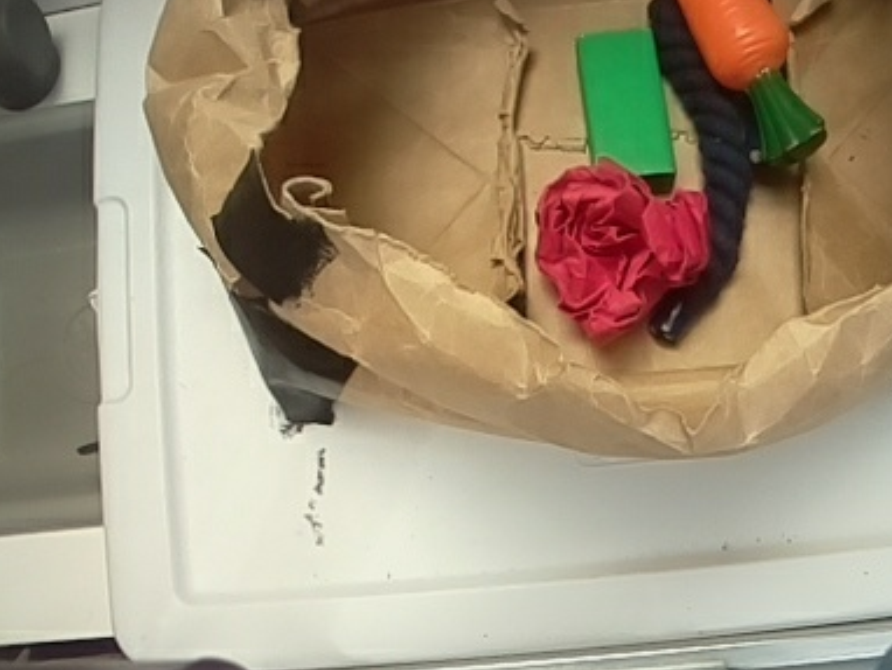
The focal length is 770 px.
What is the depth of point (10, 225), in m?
0.367
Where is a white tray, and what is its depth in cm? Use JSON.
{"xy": [612, 545], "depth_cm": 28.3}
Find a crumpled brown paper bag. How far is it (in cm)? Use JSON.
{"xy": [398, 320], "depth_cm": 17.2}
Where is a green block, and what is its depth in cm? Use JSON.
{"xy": [626, 101], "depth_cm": 28.3}
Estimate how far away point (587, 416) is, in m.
0.165
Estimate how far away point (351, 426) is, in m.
0.293
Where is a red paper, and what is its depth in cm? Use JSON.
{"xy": [622, 250], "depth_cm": 25.7}
